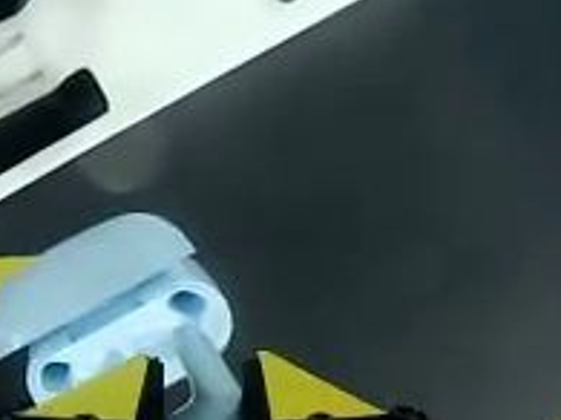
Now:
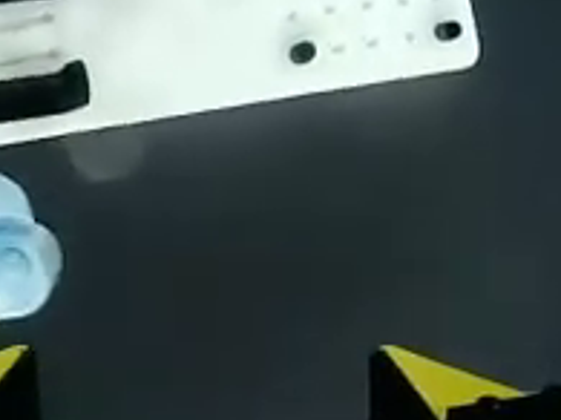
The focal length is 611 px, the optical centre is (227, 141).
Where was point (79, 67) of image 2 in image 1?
[82, 76]
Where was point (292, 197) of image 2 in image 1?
[324, 133]
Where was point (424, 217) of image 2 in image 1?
[447, 110]
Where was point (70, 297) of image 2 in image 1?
hidden
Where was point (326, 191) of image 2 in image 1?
[353, 116]
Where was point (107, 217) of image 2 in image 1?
hidden
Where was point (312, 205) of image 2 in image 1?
[345, 135]
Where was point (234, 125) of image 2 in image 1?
[246, 82]
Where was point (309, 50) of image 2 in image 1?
out of view
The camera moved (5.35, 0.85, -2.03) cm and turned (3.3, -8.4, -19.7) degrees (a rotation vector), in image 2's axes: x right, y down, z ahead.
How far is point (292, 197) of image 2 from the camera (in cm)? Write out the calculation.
Match in image 1: (324, 133)
Lens distortion: small
With the camera's turn undone = (324, 133) rotated by (-3.3, 8.4, 19.7) degrees = (408, 218)
Parallax in x = 408 - 292 = 116 px
Pixels from centre = 408 - 227 = 181 px
Depth = (focal length × move right - pixels from centre × move ahead) / parallax = (611 × 5.35 - 181 × (-2.03)) / 116 = (3268.85 - (-367.43)) / 116 = 3636.28 / 116 = 31.3 cm
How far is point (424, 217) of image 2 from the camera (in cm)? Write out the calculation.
Match in image 1: (447, 110)
Lens distortion: too large to triangulate
Depth by eye ≈ 31.6 cm
